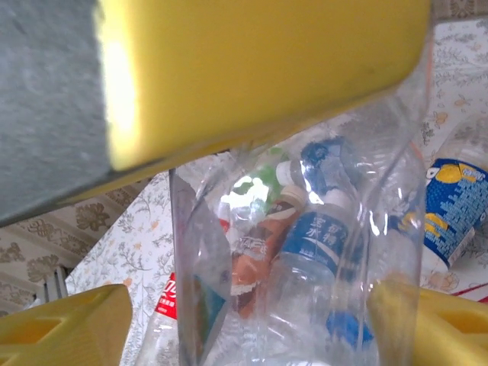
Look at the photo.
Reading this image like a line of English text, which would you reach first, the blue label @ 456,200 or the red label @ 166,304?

the red label

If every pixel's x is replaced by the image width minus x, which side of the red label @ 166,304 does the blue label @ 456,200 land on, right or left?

left

